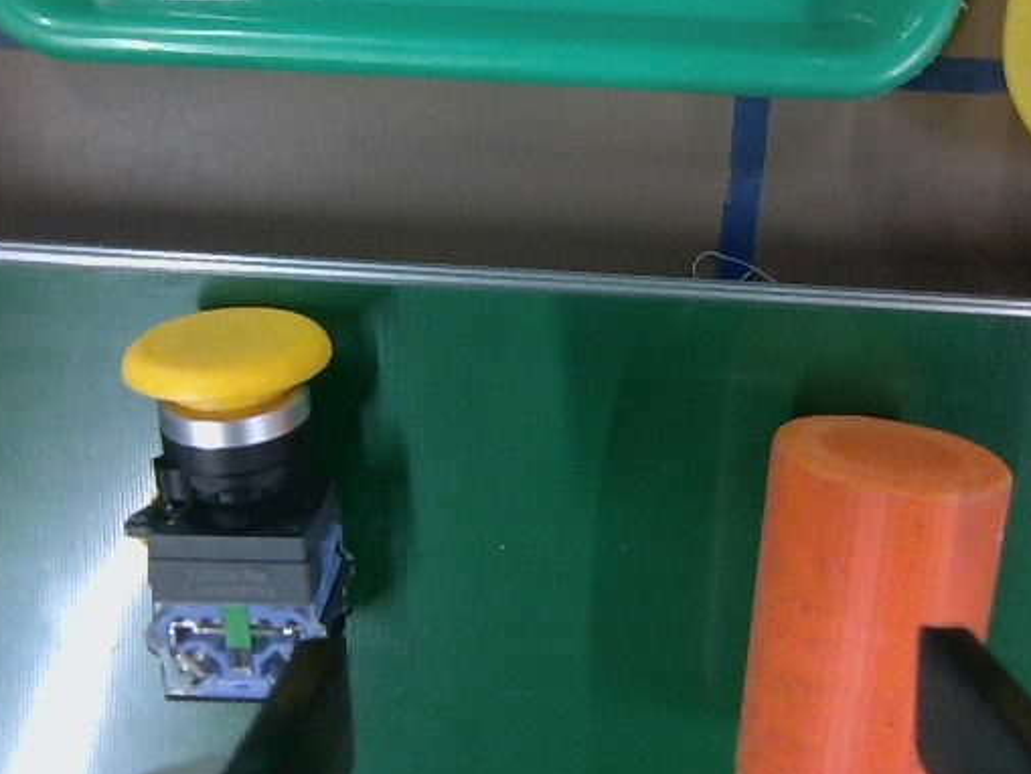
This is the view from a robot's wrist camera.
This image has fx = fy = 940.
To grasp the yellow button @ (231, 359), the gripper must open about 39 mm.
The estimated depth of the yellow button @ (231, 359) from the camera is 181 mm.
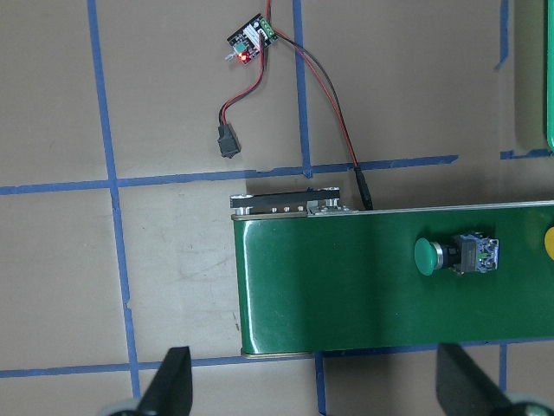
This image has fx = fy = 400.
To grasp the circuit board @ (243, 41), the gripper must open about 34 mm.
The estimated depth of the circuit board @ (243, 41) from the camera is 469 mm.
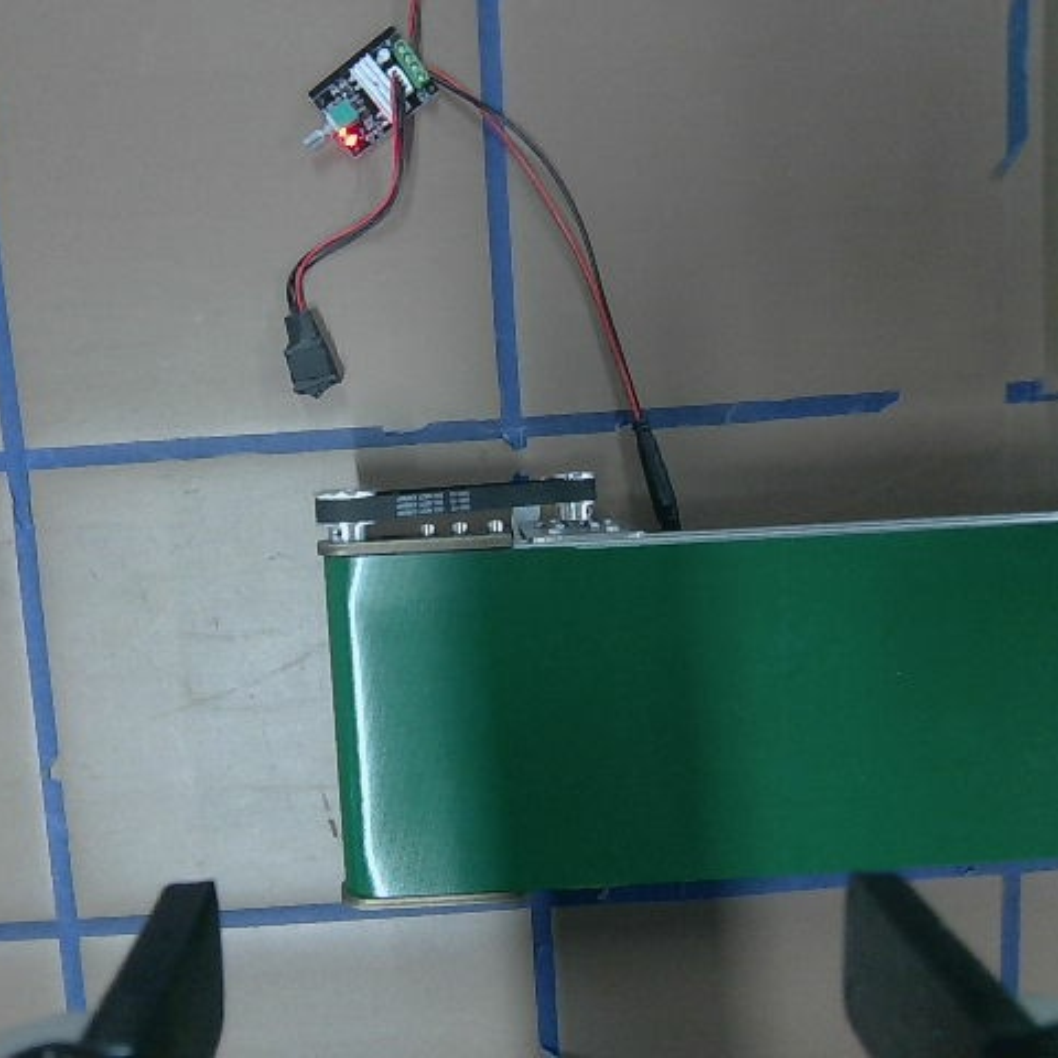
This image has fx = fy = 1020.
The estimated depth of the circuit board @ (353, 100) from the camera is 467 mm.
